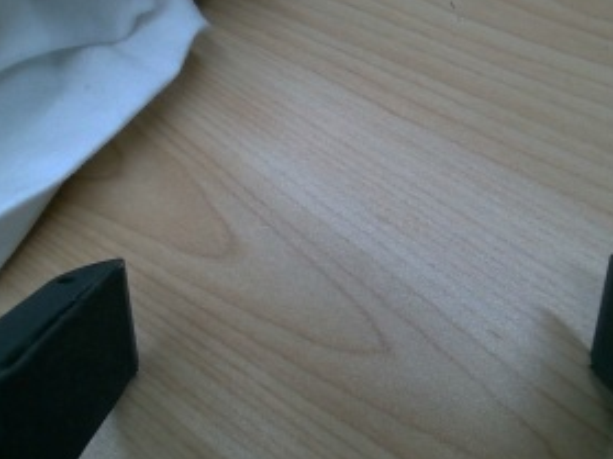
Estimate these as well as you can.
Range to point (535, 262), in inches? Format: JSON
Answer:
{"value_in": 4.1}
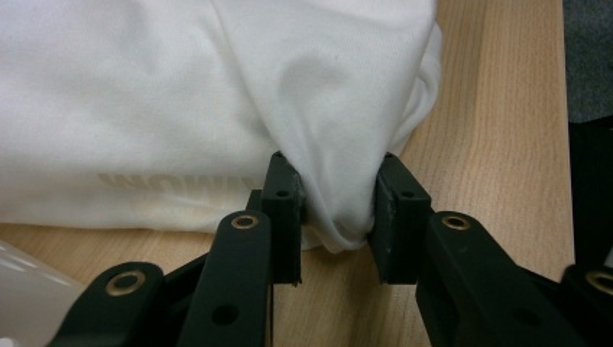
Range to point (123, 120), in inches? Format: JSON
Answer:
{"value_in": 3.7}
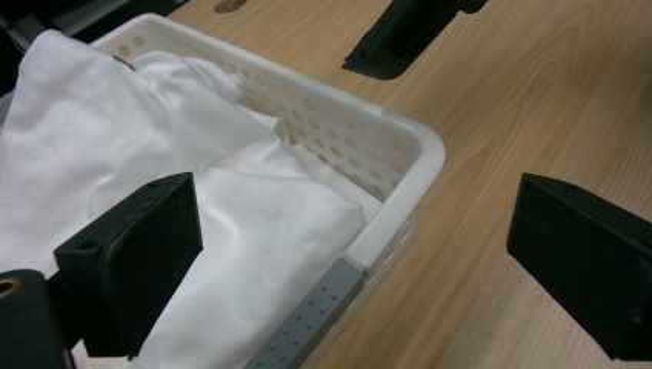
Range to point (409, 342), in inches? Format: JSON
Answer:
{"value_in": 6.8}
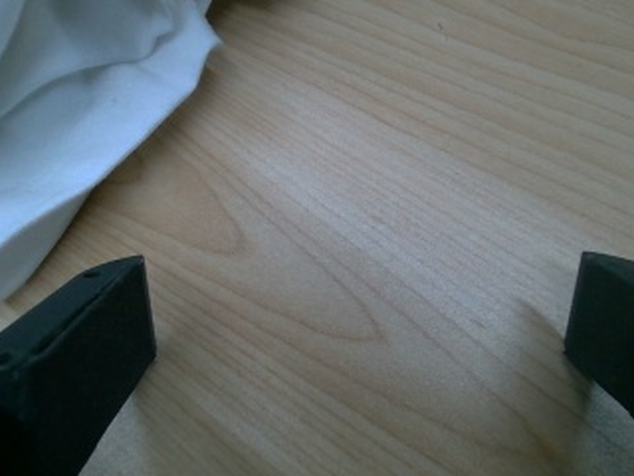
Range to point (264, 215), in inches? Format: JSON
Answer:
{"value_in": 4.4}
